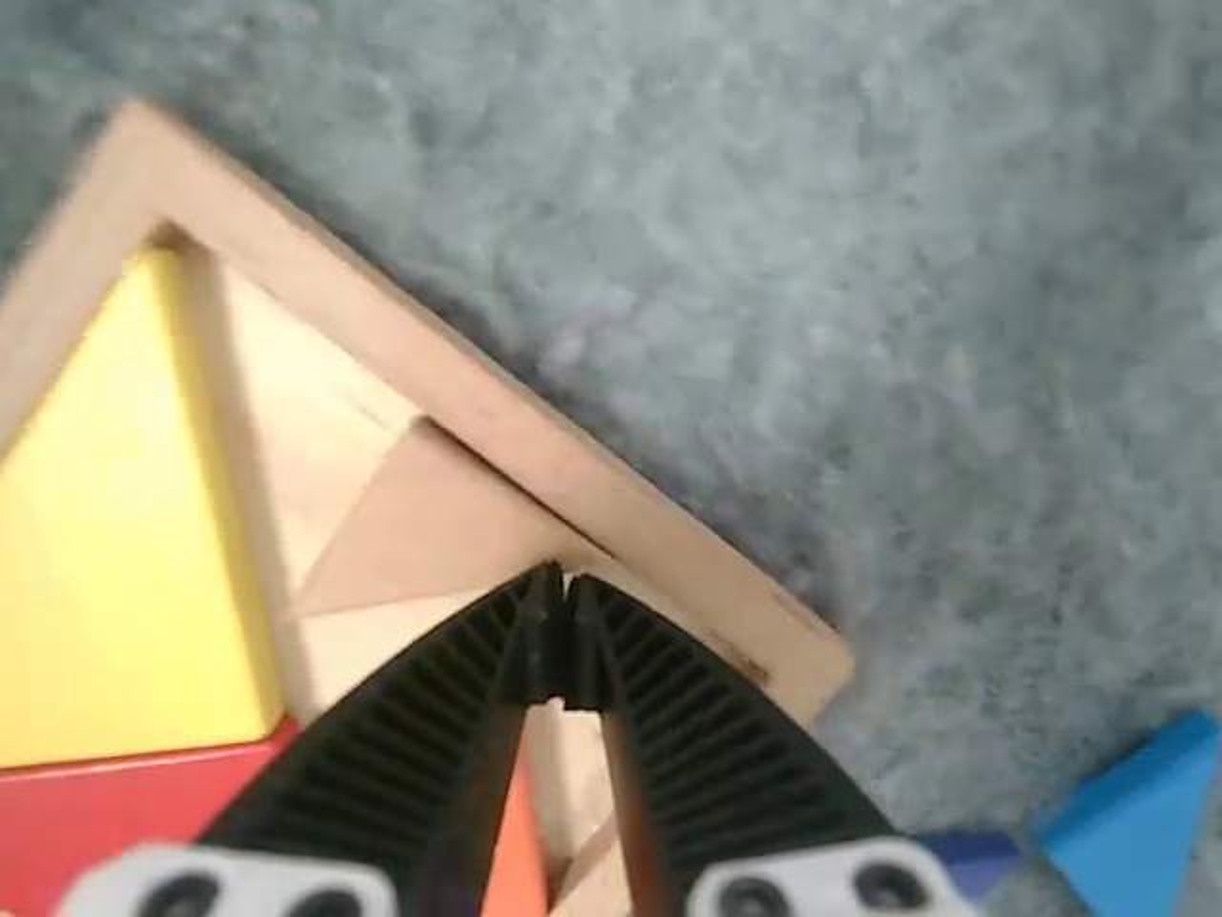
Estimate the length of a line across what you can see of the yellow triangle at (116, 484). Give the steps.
Actual size ≈ 6.4 cm
Endpoints: (99, 311), (144, 754)
Apparent size = sqrt((144 - 99)^2 + (754 - 311)^2) = 445 px
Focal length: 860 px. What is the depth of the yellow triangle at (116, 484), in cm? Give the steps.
Distance from the camera = focal length * actual size / apparent size = 860 * 6.4 / 445 = 12.4 cm
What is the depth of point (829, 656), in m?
0.130
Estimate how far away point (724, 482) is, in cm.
12.9
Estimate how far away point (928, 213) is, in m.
0.120
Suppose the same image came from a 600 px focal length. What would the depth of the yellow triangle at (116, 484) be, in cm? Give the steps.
Distance from the camera = focal length * actual size / apparent size = 600 * 6.4 / 445 = 8.6 cm
